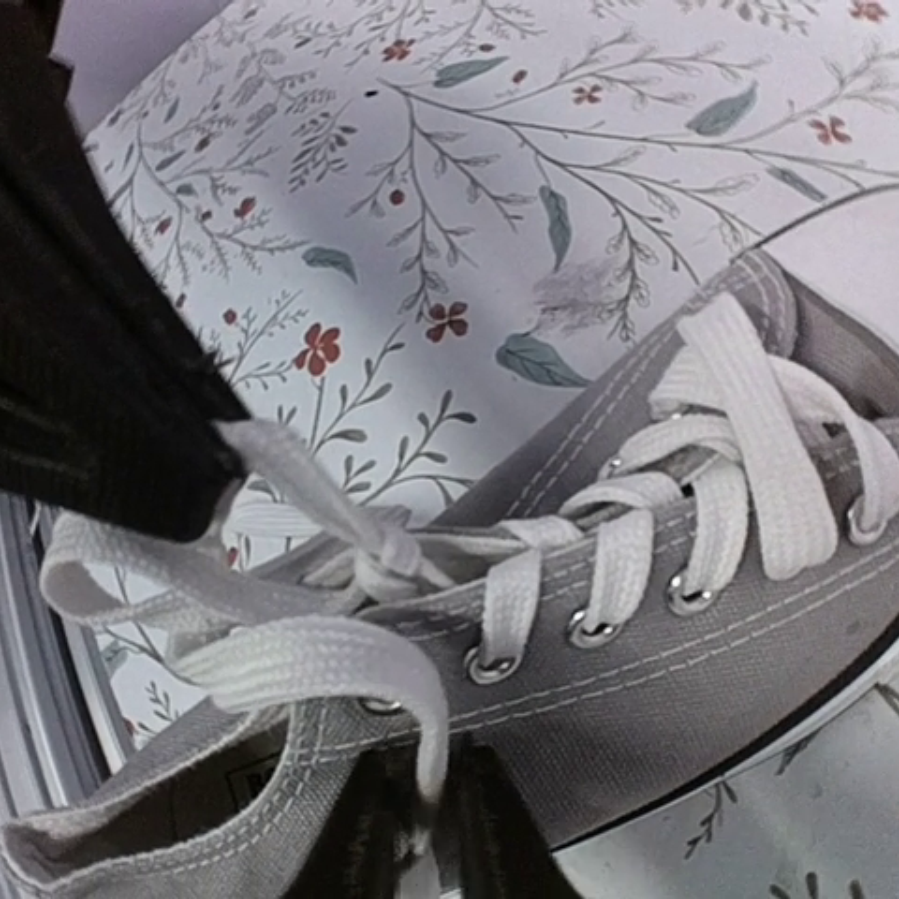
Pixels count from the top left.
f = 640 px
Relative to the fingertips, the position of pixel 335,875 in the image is lower.
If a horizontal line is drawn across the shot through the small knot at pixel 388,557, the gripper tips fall below it.
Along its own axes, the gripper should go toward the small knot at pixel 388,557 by 0.5 cm to the left and 4.1 cm up.
